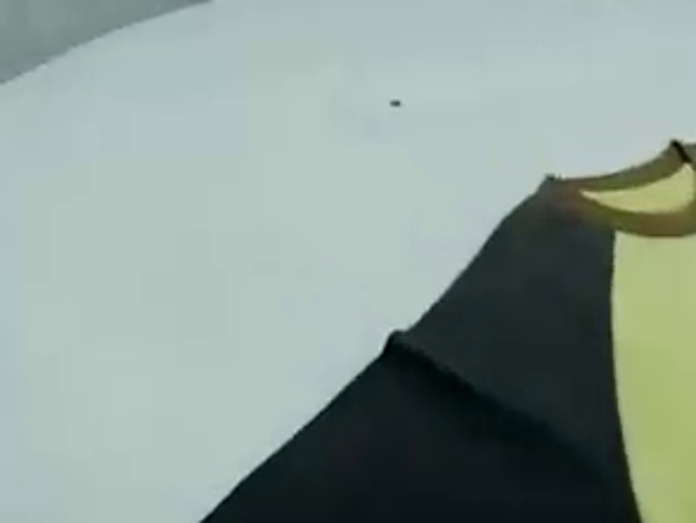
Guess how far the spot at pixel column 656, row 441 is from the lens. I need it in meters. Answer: 0.148 meters or so.
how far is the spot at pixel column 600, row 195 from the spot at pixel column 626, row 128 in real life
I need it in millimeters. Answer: approx 111 millimeters
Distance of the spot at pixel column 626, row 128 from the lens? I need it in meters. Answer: Approximately 0.318 meters.
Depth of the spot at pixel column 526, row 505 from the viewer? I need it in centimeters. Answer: The spot at pixel column 526, row 505 sits about 13.8 centimeters away.
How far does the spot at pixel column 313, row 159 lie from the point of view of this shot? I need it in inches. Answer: Looks like 12.1 inches.
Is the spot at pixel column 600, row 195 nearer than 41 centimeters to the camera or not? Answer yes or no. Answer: yes
